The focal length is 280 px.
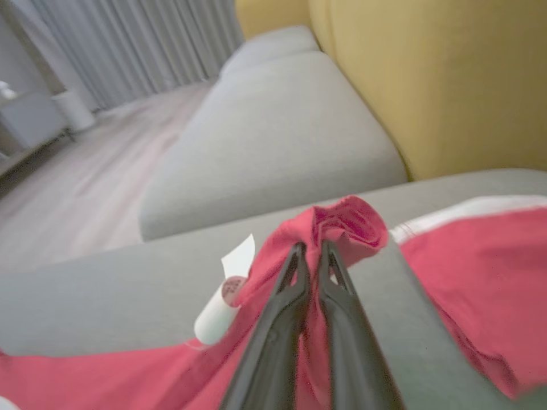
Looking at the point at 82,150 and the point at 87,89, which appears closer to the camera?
the point at 82,150

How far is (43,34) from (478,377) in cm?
427.2

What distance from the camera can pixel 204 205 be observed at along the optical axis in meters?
0.552

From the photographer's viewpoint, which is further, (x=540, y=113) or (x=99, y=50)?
(x=99, y=50)

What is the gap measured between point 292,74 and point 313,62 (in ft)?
0.546

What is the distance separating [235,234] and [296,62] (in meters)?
0.993

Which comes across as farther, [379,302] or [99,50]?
[99,50]

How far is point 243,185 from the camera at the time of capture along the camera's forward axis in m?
0.543

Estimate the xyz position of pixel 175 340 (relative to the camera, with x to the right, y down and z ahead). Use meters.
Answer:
(-0.089, 0.123, 0.258)

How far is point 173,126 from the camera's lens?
2302 mm

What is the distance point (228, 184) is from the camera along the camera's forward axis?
1.825ft

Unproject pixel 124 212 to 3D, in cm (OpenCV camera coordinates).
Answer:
(-68.8, 3.7, 139.8)

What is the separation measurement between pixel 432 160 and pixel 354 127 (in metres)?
0.184

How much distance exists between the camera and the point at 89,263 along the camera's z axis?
43.0 centimetres

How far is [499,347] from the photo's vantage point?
144 mm

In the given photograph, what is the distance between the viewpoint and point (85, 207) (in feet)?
5.178

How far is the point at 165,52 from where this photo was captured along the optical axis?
3387 millimetres

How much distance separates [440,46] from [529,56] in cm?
11.4

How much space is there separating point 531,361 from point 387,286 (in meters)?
0.114

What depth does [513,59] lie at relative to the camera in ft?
1.104

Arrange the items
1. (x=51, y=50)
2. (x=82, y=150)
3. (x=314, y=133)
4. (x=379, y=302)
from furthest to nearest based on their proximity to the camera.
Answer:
(x=51, y=50) → (x=82, y=150) → (x=314, y=133) → (x=379, y=302)

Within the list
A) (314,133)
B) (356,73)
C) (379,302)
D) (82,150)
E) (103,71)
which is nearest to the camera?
(379,302)

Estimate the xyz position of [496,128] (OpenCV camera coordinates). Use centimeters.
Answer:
(33.6, -11.7, 39.1)
